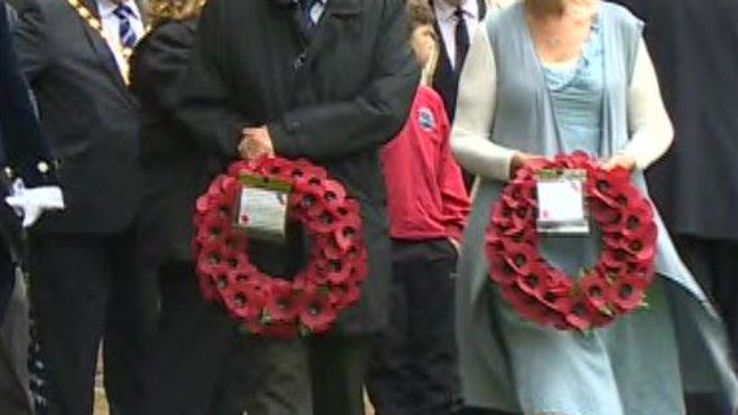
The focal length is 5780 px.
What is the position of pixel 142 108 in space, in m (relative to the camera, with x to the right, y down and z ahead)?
(-0.72, -0.32, 18.49)

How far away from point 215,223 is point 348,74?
2.19 feet

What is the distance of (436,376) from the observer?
19926 millimetres

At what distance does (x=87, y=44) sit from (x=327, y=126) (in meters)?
3.53

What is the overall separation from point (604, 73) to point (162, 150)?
258cm

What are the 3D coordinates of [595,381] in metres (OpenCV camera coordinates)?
(0.62, 0.48, 15.92)

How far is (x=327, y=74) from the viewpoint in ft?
53.1

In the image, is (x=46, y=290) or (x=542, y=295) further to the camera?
(x=46, y=290)

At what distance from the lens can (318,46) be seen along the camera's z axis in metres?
16.2

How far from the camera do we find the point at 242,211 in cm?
1574

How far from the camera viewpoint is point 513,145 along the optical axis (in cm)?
1628

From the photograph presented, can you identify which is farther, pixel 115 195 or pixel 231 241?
pixel 115 195

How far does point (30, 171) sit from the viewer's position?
18035 millimetres

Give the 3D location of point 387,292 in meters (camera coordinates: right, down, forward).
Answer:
(0.05, 0.24, 16.22)

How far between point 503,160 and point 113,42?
3.69 meters

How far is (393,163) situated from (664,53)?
2840 millimetres

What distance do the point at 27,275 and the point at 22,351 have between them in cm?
203

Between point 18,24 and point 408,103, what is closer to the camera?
point 408,103

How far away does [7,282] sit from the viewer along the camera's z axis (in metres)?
18.5

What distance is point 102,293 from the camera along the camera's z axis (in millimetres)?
19241

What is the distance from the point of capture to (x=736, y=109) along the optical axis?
17150 millimetres
